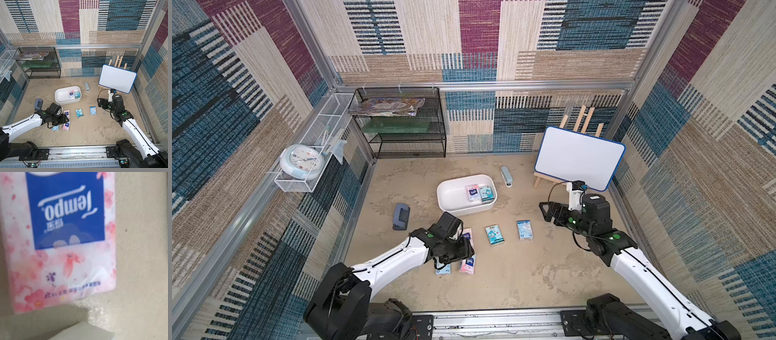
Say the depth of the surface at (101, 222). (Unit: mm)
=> 95
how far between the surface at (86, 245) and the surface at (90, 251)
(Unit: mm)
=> 3
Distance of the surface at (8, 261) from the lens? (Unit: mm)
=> 83
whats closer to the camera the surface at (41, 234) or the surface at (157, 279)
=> surface at (41, 234)
